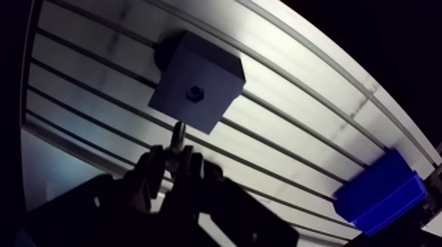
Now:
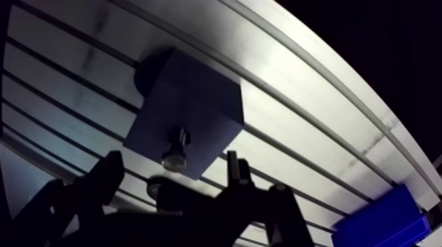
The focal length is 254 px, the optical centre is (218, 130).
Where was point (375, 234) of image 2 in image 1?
[373, 196]
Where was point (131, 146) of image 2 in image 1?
[155, 105]
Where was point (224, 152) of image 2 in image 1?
[230, 119]
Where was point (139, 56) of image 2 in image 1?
[157, 38]
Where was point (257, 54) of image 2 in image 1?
[252, 32]
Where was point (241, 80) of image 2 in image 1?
[240, 54]
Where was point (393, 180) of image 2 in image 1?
[384, 144]
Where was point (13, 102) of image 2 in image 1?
[39, 88]
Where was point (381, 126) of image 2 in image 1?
[364, 90]
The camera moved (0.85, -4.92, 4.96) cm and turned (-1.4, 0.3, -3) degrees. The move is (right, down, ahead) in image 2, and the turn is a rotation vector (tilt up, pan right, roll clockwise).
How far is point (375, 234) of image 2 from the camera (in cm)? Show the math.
Match in image 1: (373, 196)
Lens distortion: too large to triangulate
Depth by eye: about 32.7 cm
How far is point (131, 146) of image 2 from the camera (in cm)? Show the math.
Match in image 1: (155, 105)
Lens distortion: small
Corrected for the turn = (155, 105) rotated by (1.4, -0.3, 3) degrees = (155, 95)
Shift in y = 95 - 146 = -51 px
Pixels from centre = 95 - 130 = -35 px
Depth = (focal length * move down - pixels from centre * move ahead) / shift = (254 * (-4.92) - (-35) * 4.96) / (-51) = (-1249.68 - (-173.6)) / (-51) = -1076.08 / (-51) = 21.1 cm
